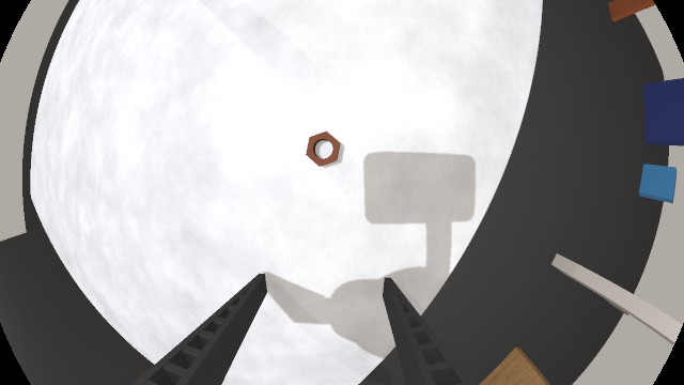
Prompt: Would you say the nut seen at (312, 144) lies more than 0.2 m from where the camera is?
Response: no

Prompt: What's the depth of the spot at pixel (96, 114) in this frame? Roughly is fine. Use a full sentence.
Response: The spot at pixel (96, 114) has a depth from the camera of 0.12 m.

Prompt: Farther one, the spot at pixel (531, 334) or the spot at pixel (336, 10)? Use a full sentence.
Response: Between the spot at pixel (531, 334) and the spot at pixel (336, 10), the more distant from the lens is the spot at pixel (531, 334).

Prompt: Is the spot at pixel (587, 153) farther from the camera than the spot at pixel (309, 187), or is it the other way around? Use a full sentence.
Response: Between the spot at pixel (587, 153) and the spot at pixel (309, 187), the greater distance from the camera belongs to the spot at pixel (587, 153).

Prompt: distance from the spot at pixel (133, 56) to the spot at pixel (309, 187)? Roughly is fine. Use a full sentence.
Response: As the crow flies, the spot at pixel (133, 56) to the spot at pixel (309, 187) is 0.20 m.

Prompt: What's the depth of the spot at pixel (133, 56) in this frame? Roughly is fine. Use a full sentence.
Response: Looking through the camera, the spot at pixel (133, 56) is about 0.11 m away.

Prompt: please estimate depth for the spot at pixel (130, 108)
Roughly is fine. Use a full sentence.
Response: The camera sees the spot at pixel (130, 108) at a depth of 0.12 m.

